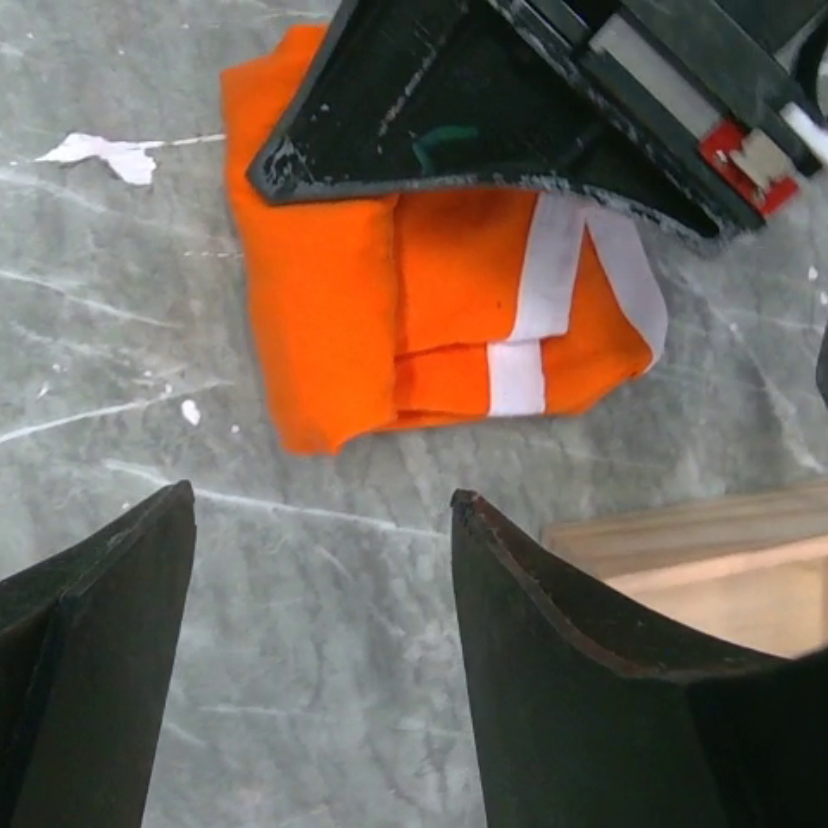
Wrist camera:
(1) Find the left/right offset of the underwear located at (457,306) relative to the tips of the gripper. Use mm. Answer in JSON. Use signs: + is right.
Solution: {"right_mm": 39}
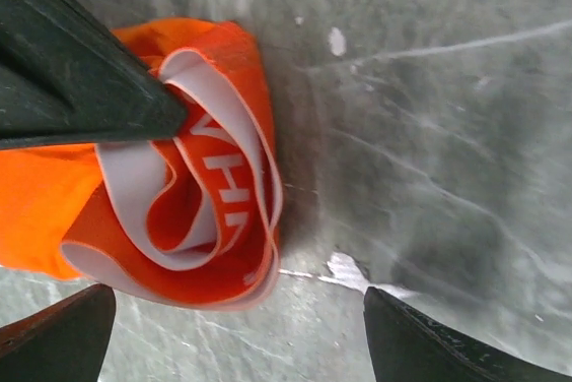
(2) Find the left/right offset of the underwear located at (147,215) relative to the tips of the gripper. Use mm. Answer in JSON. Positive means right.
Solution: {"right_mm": -30}
